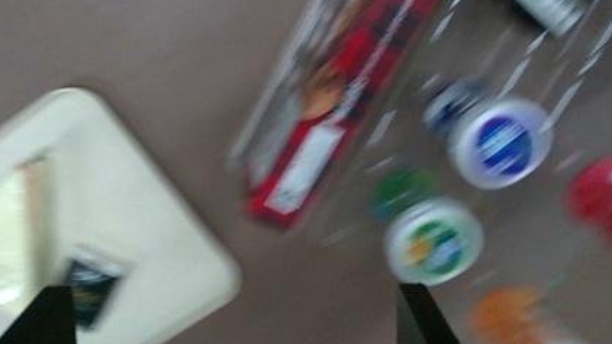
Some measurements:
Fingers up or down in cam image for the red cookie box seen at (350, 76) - up
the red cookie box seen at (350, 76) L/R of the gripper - right
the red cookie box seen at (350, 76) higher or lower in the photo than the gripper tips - higher
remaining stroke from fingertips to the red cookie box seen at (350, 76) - 0.25m
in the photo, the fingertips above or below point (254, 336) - above
